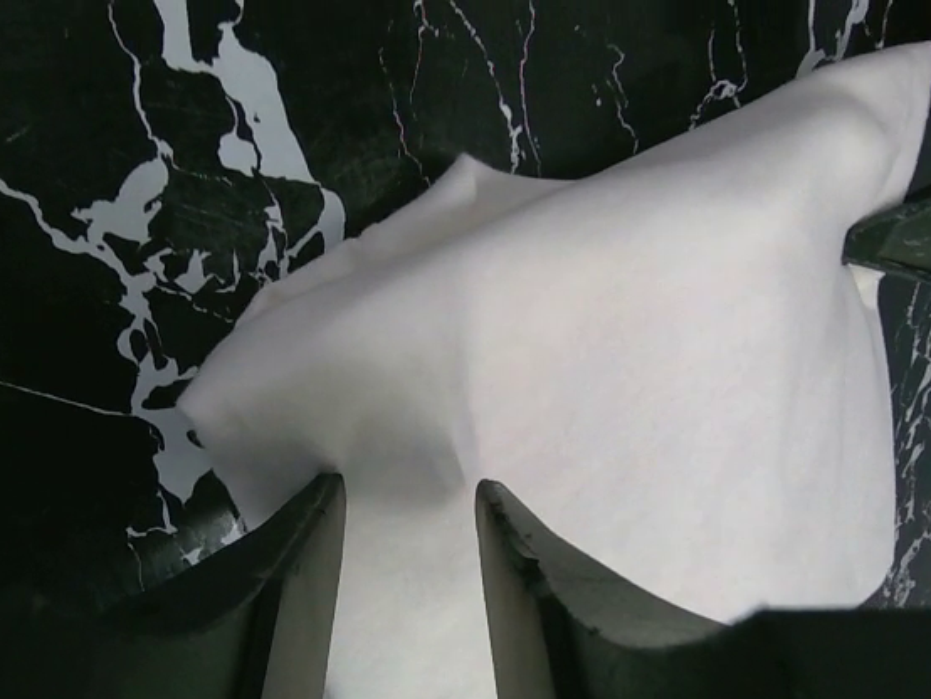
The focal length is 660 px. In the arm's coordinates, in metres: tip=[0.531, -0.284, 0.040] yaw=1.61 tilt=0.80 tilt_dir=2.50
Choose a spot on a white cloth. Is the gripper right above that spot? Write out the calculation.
White cloth: at (641, 343)
Where the gripper would land: (383, 477)
Error right in the picture ≈ 0.085 m
Error up in the picture ≈ 0.027 m
Picture right, in the arm's axes = (cos(yaw), sin(yaw)) = (cos(1.61), sin(1.61)) = (-0.039, 0.999)
Picture up, in the arm's axes = (-sin(yaw), cos(yaw)) = (-0.999, -0.039)
Move = error right · picture right + error up · picture up = 0.085 · (-0.039, 0.999) + 0.027 · (-0.999, -0.039) = (-0.030, 0.084) m
Target = tip + move = (0.531, -0.284) + (-0.030, 0.084) = (0.501, -0.200) m
Distance to move = √((-0.030)² + 0.084²) = 0.089 m
Lined up (within 0.02 m)? 0.089 ≥ 0.02, so no
